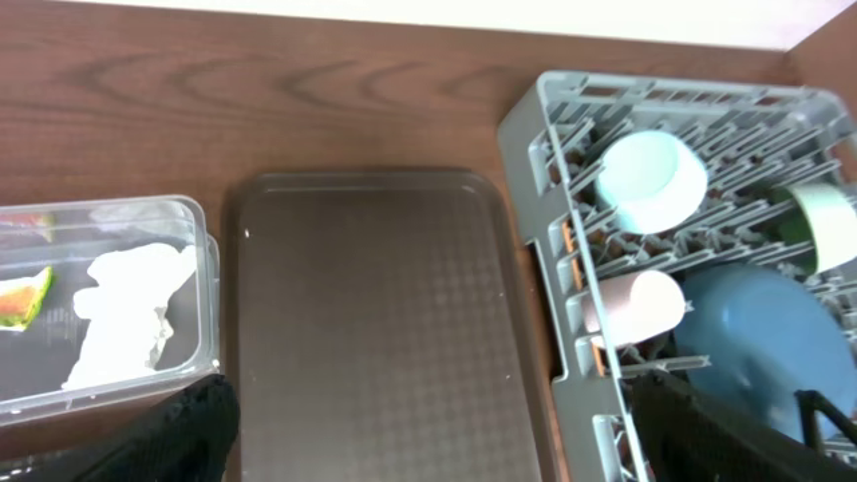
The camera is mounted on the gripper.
Along the gripper's pointing direction, how far is the fingertip plane from the white tissue @ x=141, y=273? Answer in cm.
It's 24.0 cm.

gripper has to go left to reach the white tissue @ x=141, y=273? Reply YES or NO.
YES

